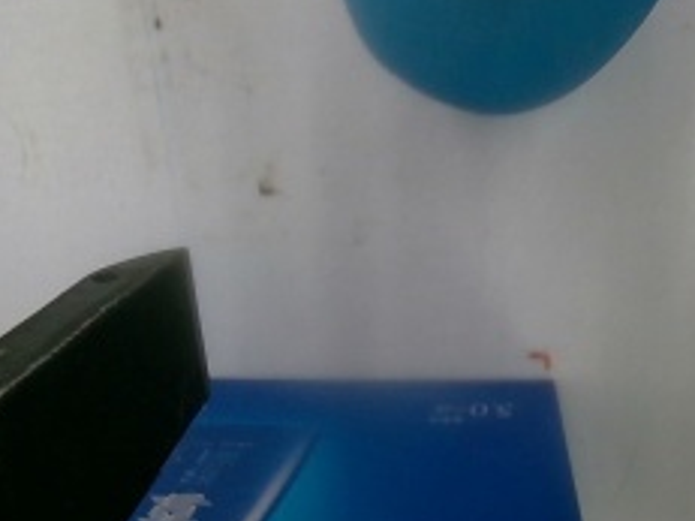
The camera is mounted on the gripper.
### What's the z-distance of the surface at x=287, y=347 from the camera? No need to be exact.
I'd estimate 12 inches.

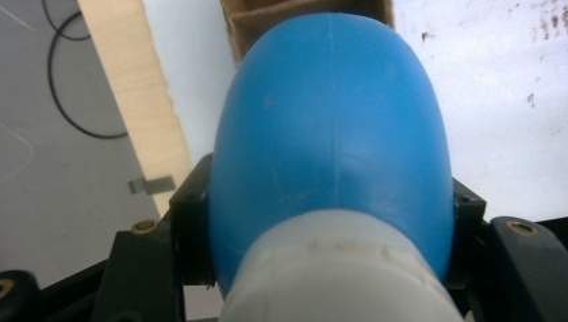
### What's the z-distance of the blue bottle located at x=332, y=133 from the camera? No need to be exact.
I'd estimate 3 inches.

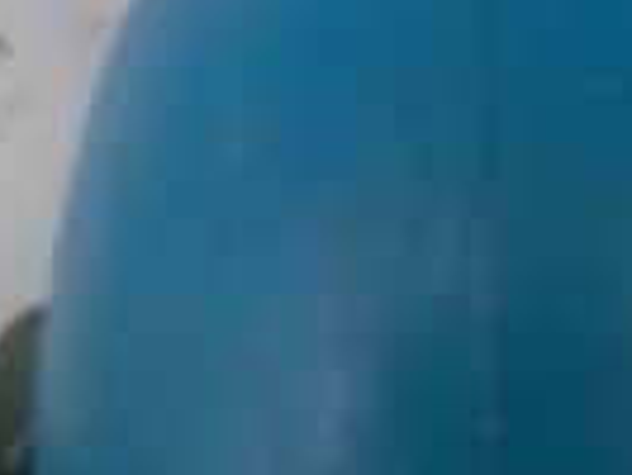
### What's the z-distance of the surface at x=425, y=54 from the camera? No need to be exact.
I'd estimate 3 inches.

